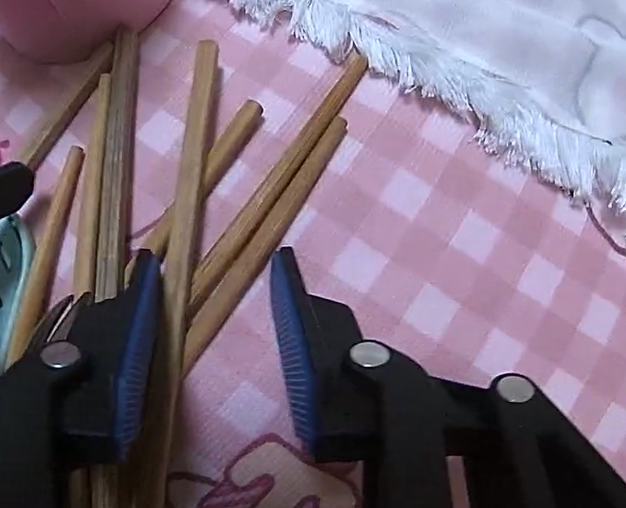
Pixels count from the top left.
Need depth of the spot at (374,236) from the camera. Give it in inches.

Depth: 5.3 inches.

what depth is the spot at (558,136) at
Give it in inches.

The depth is 5.4 inches.

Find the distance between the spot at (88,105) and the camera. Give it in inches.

Close to 5.7 inches.

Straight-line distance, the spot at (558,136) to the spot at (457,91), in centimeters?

I'd say 3.6 centimeters.

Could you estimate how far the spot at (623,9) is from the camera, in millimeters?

150 millimeters, roughly.

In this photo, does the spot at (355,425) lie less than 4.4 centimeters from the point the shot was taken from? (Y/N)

N

